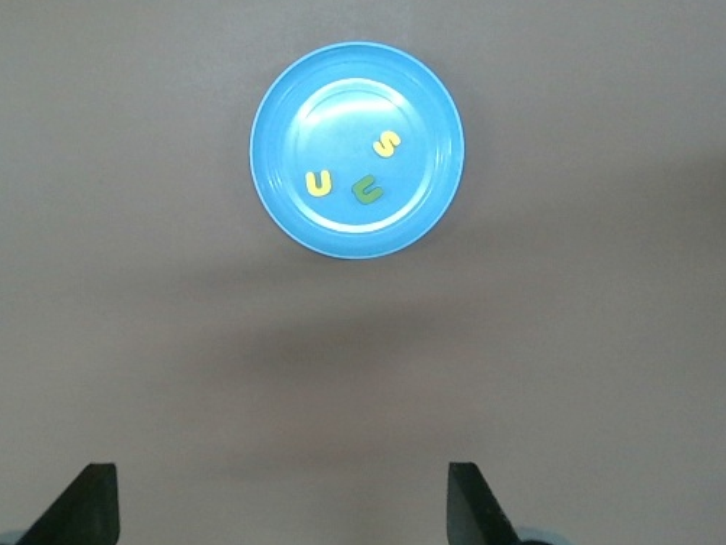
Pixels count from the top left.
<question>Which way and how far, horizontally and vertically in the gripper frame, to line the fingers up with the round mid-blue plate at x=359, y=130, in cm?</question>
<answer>right by 4.7 centimetres / up by 15.5 centimetres</answer>
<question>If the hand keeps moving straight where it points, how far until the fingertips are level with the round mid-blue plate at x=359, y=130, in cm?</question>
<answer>38.0 centimetres</answer>
